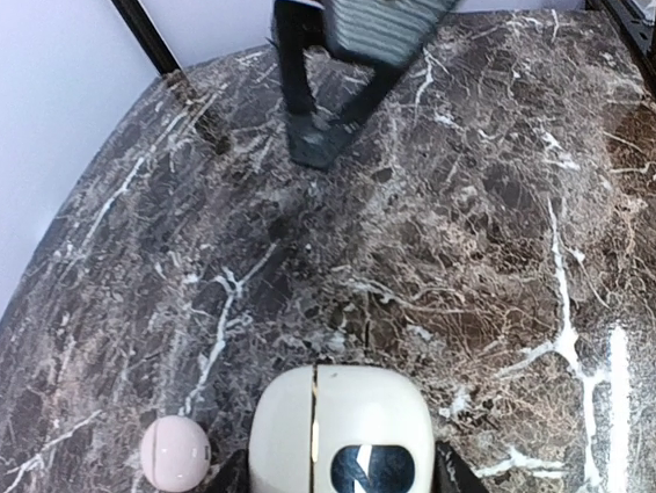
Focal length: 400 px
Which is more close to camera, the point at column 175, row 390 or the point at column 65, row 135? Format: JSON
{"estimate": "point at column 175, row 390"}
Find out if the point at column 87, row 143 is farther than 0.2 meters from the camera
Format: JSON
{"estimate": true}
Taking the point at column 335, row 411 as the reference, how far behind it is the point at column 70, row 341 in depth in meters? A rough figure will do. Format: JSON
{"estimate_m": 0.23}
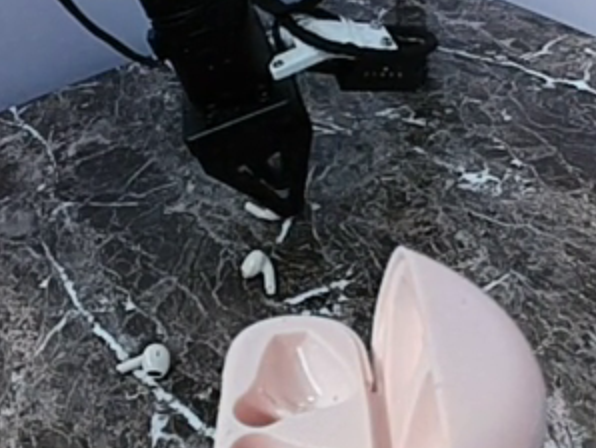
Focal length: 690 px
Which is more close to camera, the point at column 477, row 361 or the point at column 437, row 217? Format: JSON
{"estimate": "point at column 477, row 361"}
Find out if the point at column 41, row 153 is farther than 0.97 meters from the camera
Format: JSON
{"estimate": false}
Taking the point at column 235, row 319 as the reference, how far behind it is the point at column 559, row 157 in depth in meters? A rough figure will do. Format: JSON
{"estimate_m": 0.07}
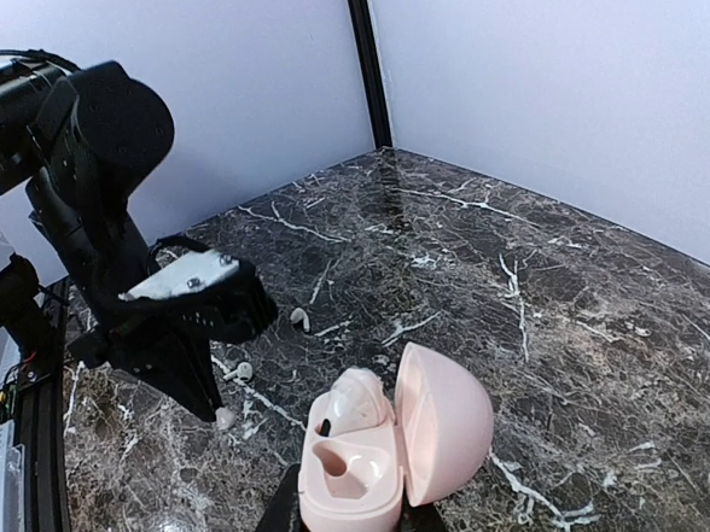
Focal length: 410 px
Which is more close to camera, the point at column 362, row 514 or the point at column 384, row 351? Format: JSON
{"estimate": "point at column 362, row 514"}
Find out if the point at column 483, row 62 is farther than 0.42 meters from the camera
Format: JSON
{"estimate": true}
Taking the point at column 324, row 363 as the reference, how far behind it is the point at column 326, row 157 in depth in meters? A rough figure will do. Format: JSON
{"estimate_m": 0.49}
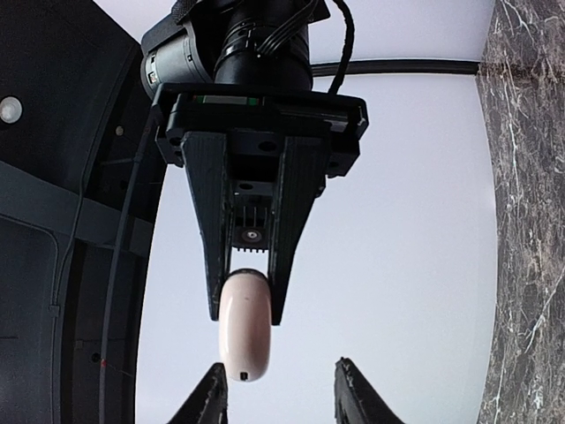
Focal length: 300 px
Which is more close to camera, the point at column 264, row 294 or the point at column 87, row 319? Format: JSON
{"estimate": "point at column 264, row 294"}
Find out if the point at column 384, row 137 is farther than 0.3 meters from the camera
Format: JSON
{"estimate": true}
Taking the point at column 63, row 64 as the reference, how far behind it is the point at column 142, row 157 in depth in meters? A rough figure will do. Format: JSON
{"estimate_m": 0.69}
